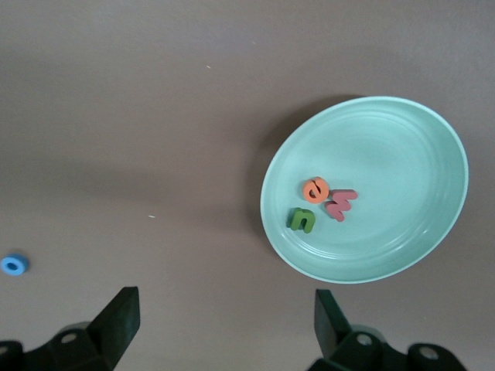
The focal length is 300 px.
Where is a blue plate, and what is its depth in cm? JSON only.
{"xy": [385, 148], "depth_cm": 28.7}
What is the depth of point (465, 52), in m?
0.260
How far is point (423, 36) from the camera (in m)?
0.255
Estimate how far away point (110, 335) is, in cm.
11.8
